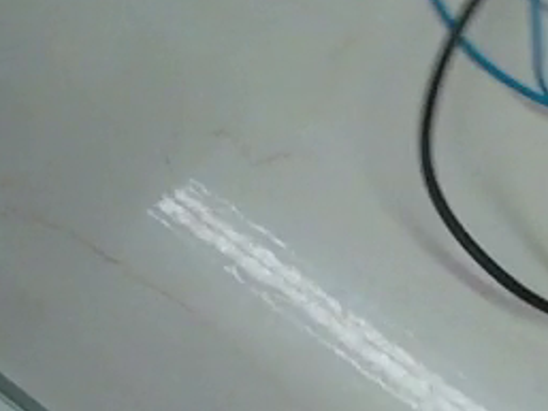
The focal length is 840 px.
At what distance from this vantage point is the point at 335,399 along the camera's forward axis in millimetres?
234

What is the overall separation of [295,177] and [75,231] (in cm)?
6.9

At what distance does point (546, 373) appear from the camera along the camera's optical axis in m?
0.212

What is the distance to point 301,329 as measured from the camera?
0.767 feet

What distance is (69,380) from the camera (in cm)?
26.2

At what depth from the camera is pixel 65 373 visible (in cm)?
26.3

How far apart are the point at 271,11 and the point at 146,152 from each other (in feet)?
0.174

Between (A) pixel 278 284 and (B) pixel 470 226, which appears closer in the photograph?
(B) pixel 470 226

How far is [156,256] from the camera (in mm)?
245

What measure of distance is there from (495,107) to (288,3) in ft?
0.197

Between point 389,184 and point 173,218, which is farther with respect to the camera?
point 173,218

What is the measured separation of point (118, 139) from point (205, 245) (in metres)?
0.038

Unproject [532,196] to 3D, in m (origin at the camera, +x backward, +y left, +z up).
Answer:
(-0.206, -0.065, 0.002)

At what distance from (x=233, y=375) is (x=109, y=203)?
0.197ft

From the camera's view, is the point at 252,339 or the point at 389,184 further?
the point at 252,339

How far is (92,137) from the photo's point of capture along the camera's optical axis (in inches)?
9.68

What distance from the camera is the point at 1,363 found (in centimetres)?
27.0

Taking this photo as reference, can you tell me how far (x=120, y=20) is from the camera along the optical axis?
237 mm

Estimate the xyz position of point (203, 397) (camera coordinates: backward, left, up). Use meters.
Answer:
(-0.248, 0.019, -0.055)

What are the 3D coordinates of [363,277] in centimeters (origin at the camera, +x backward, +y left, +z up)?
(-22.5, -2.4, -1.9)

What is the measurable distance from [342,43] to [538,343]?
9.3 cm
